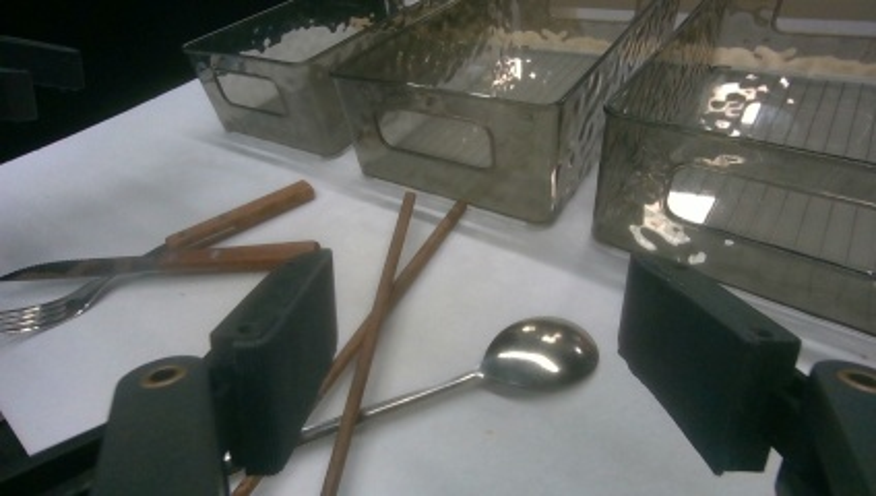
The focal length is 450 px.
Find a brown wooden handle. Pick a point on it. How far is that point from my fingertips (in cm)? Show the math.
Where the fingertips would meet: pixel (472, 274), depth ≈ 11.2 cm
Brown wooden handle: pixel (236, 222), depth ≈ 29.4 cm
Forward = object depth − fingertip depth = 29.4 − 11.2 = 18.2 cm
Right of the fingertips ≈ -14.1 cm
Down from the fingertips ≈ -2.3 cm
Total distance = √(forward² + right² + down²) = √(18.2² + (-14.1)² + (-2.3)²) = 23.1 cm
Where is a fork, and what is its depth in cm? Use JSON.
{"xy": [38, 317], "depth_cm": 26.2}
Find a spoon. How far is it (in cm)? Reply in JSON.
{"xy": [542, 354], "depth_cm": 19.7}
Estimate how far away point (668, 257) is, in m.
0.222
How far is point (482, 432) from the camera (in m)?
0.180
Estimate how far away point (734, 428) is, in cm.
6.9
